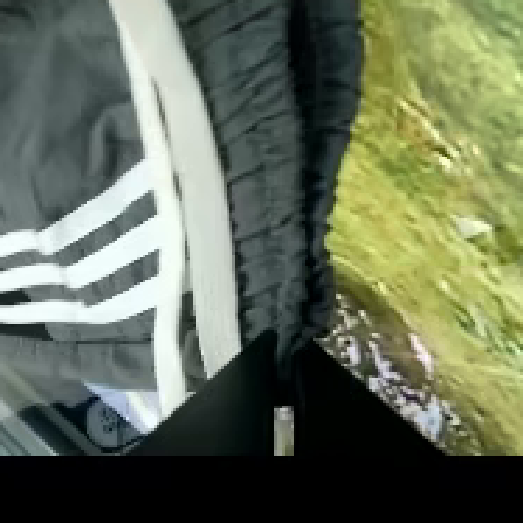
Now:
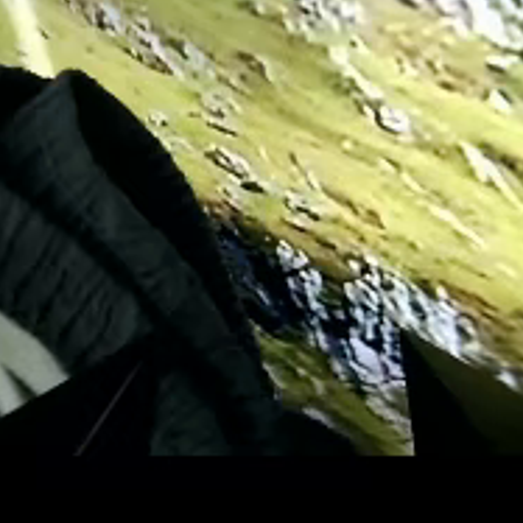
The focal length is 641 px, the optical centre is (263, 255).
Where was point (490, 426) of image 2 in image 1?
on the gripper
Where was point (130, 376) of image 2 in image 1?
on the gripper
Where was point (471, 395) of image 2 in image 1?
on the gripper
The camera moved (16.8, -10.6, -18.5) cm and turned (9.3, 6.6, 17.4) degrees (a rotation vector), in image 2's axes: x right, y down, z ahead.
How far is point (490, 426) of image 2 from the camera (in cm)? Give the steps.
Same point in image 1: it moves with the camera, so can't triangulate
Depth by eye: about 10.4 cm
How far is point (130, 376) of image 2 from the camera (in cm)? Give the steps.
Same point in image 1: it moves with the camera, so can't triangulate
Depth by eye: about 13.5 cm
